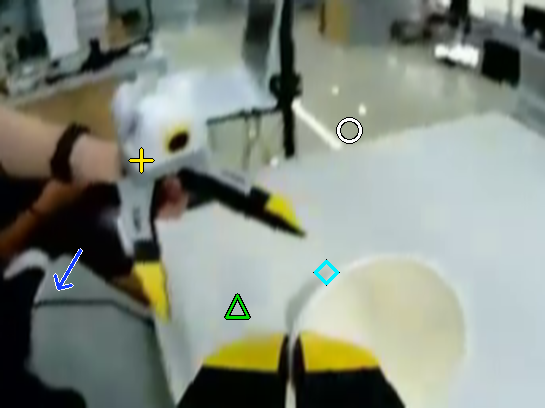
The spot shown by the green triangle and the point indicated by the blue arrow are 24.9 cm apart.
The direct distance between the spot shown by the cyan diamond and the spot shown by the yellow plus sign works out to 34.3 cm.
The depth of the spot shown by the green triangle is 46.8 cm.
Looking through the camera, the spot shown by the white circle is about 259.6 cm away.
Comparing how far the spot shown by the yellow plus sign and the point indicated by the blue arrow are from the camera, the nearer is the spot shown by the yellow plus sign.
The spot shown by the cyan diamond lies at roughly 51.3 cm from the camera.
